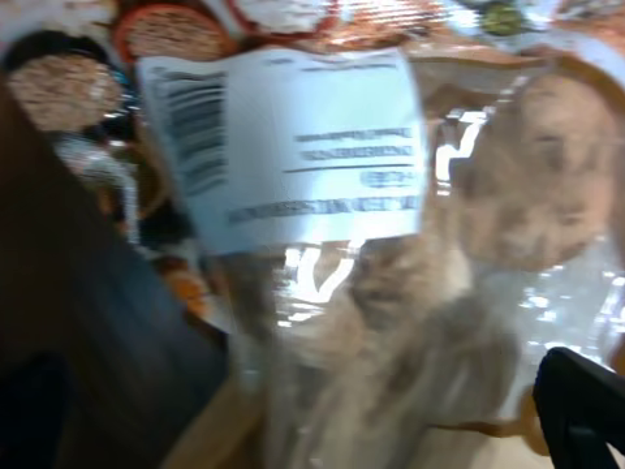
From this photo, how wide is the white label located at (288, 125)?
0.046 m
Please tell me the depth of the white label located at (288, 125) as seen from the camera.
0.070 m
